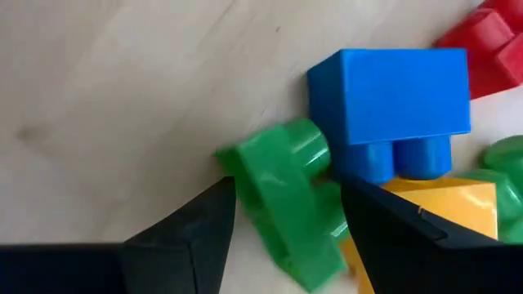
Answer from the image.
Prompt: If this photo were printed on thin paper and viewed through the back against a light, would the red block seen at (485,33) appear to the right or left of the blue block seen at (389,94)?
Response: left

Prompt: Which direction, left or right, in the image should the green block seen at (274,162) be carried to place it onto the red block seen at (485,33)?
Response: right

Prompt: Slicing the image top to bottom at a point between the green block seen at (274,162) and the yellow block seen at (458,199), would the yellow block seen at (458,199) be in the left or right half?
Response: right

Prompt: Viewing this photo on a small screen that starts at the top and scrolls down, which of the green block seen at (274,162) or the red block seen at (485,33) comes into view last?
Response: the green block

